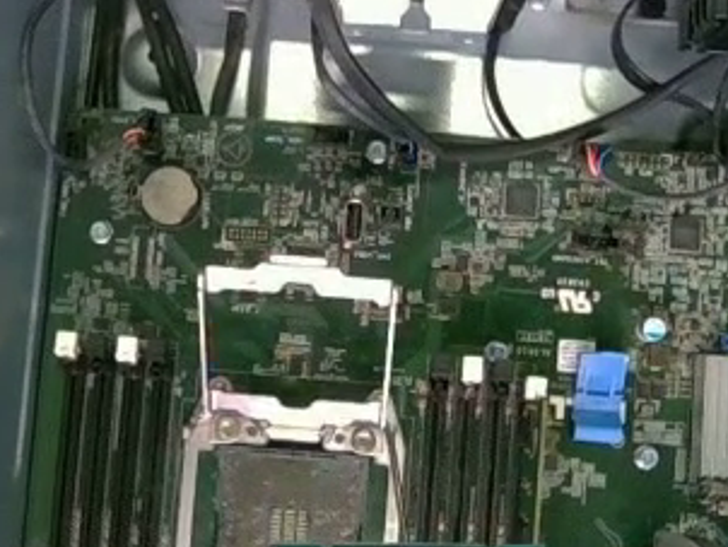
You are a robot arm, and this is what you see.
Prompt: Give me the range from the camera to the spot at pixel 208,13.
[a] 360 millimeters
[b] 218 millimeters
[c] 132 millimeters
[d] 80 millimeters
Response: a

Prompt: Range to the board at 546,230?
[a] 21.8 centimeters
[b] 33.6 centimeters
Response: b

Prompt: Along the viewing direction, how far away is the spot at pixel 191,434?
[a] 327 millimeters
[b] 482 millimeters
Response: a

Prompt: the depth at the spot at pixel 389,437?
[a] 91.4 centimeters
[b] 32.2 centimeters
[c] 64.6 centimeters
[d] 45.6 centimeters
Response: b

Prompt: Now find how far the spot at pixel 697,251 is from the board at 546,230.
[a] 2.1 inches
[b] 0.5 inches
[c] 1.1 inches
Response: a

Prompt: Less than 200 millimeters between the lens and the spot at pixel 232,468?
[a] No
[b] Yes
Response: a

